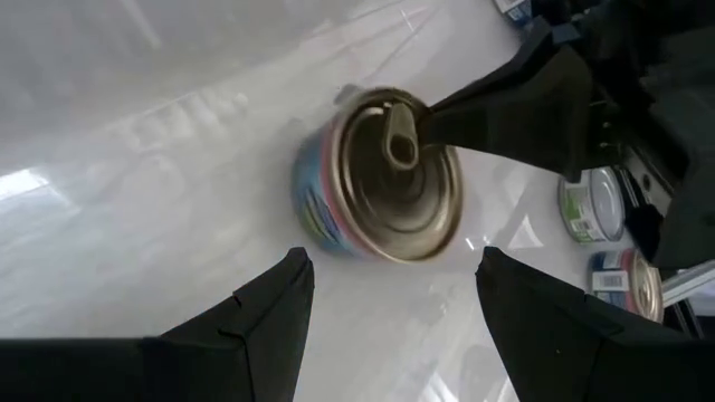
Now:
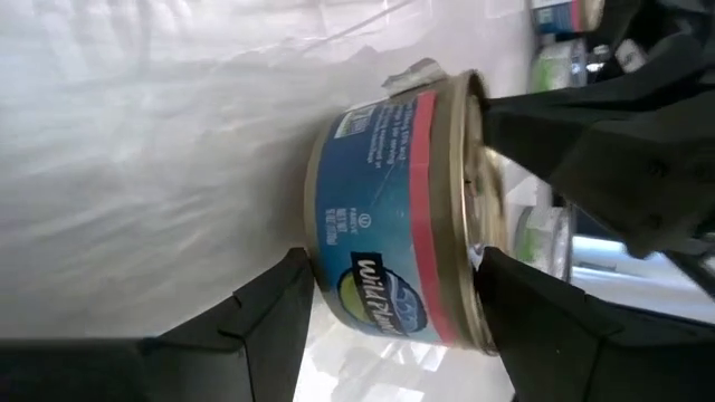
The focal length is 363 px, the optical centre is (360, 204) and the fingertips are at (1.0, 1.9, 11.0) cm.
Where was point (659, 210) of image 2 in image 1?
[567, 141]
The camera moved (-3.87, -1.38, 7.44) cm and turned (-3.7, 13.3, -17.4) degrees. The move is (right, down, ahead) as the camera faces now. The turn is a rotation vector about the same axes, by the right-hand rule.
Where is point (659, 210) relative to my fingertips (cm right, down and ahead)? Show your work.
Match in image 1: (567, 141)
Lens distortion: small
Corrected for the turn = (567, 141) rotated by (3.7, -13.3, 17.4) degrees = (480, 172)
Shift in x = 480 − 659 = -179 px
Pixels from centre = 480 − 360 = 120 px
Depth = (focal length × move right − pixels from centre × move ahead) ÷ shift = (363 × (-3.87) − 120 × 7.44) ÷ (-179) = (-1404.81 − 892.8) ÷ (-179) = -2297.61 ÷ (-179) = 12.8 cm
Right of the camera ≈ 10.7 cm
Down from the camera ≈ 0.2 cm
Offset = (right, down, depth) − fingertips = (10.7, 0.2, 12.8) − (1.0, 1.9, 11.0) = (9.7, -1.7, 1.8) cm
If I closed now, would that point be between the fingertips? no
